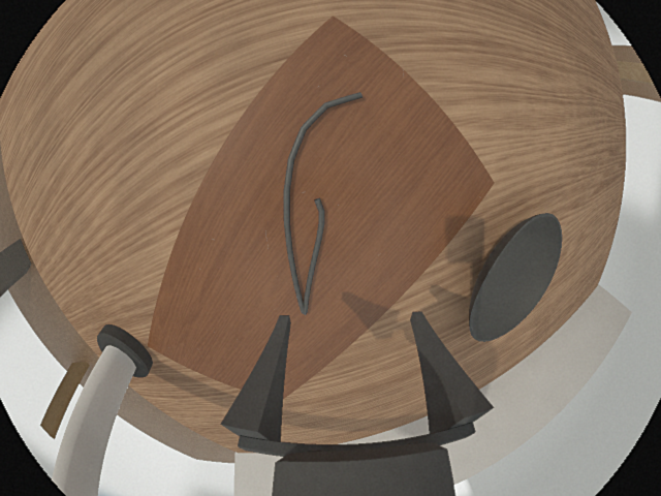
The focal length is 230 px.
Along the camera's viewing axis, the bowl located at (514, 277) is 0.233 metres out.
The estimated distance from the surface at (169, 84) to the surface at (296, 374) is 0.318 metres.
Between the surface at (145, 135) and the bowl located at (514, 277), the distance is 0.428 metres.
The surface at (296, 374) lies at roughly 0.245 metres from the camera.
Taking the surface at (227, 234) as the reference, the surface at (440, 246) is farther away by 0.033 metres.
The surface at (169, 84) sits 0.104 metres from the camera.
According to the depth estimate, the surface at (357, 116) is 0.138 metres from the camera.
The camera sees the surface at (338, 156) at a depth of 0.149 metres.
